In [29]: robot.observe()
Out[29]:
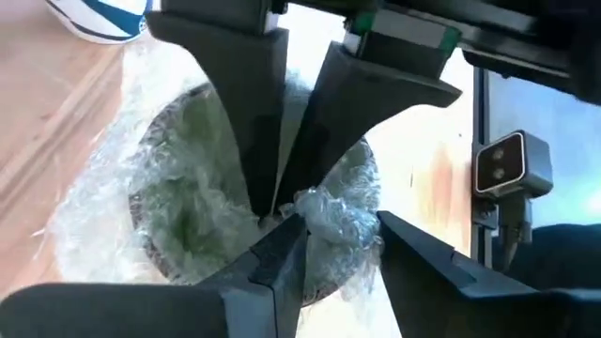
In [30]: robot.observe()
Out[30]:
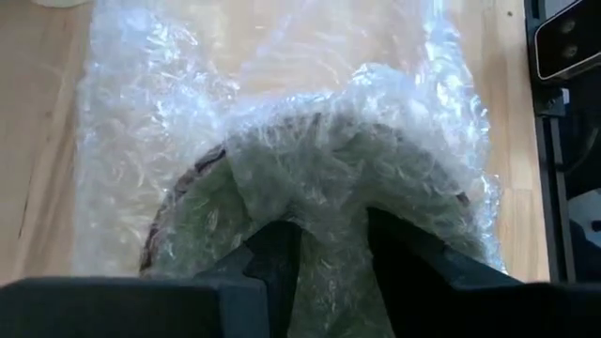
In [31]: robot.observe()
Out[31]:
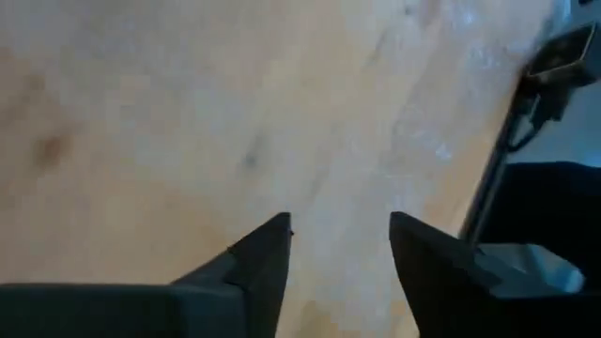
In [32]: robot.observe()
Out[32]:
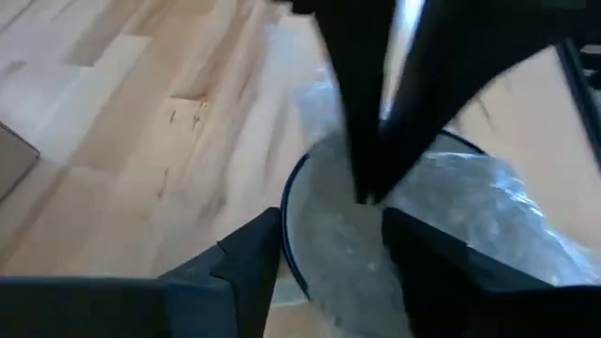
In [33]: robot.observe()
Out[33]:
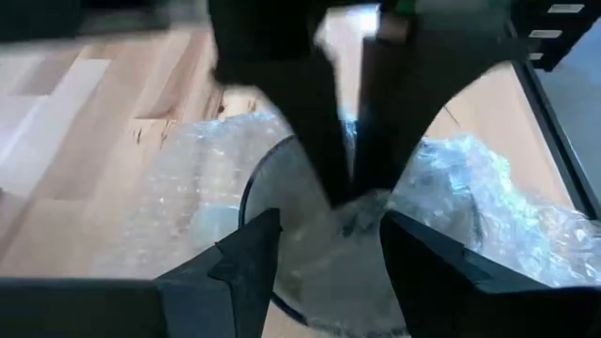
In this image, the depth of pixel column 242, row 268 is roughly seven centimetres.
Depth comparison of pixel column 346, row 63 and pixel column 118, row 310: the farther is pixel column 346, row 63.
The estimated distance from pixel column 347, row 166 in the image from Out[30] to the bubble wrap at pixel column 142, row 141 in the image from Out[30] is thirteen centimetres.
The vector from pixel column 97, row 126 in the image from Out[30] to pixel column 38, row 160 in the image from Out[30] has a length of three centimetres.
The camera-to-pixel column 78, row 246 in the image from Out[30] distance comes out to sixteen centimetres.
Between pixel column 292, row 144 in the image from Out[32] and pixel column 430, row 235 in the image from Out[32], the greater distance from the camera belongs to pixel column 292, row 144 in the image from Out[32].
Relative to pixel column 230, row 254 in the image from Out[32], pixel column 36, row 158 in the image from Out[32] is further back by seventeen centimetres.
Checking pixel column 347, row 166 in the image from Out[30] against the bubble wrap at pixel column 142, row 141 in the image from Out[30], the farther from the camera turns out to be the bubble wrap at pixel column 142, row 141 in the image from Out[30].
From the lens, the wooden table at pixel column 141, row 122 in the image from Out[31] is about twenty-one centimetres away.
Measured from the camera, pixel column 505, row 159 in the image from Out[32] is twenty-four centimetres away.
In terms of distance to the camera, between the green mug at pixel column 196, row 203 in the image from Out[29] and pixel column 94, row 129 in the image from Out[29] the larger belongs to pixel column 94, row 129 in the image from Out[29].
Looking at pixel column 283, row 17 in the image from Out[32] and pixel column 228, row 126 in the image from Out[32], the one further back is pixel column 283, row 17 in the image from Out[32].
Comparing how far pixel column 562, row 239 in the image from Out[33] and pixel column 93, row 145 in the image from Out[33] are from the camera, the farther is pixel column 93, row 145 in the image from Out[33].
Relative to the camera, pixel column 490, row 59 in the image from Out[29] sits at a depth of eight centimetres.
